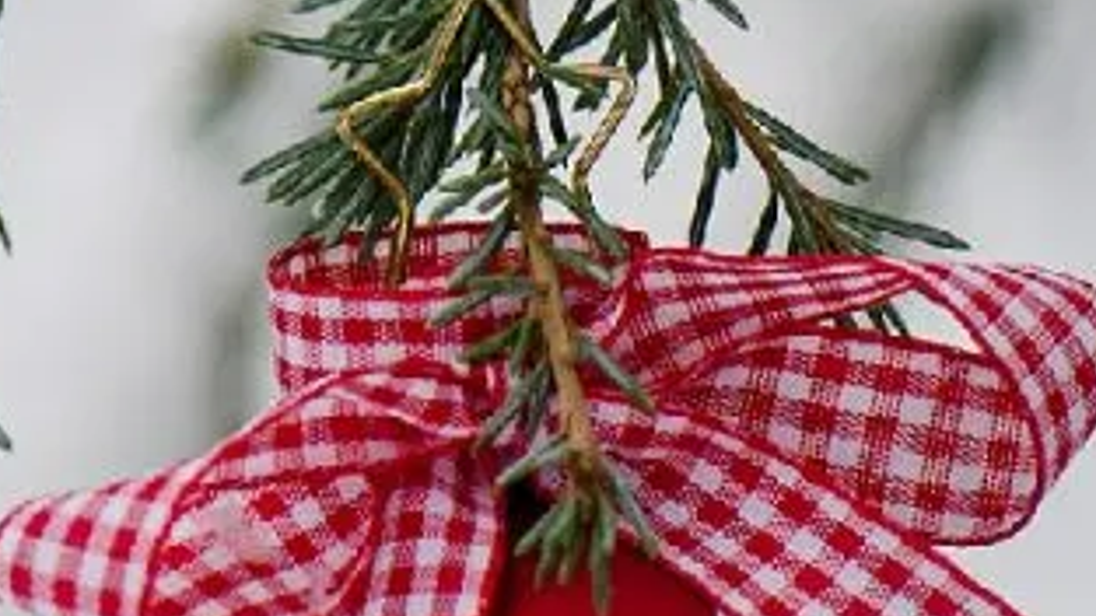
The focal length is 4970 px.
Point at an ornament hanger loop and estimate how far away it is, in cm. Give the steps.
Location: (428, 82)
Opposite edges: (355, 155), (625, 68)
Span in pixels = √((625 − 355)² + (155 − 68)²) = 284 px
True span ≈ 1.8 cm
Distance from the camera = focal length × true span ÷ span in pixels = 4970 × 1.8 ÷ 284 = 31.5 cm
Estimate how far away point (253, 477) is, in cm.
32.4
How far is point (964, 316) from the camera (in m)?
0.338
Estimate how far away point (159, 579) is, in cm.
32.1
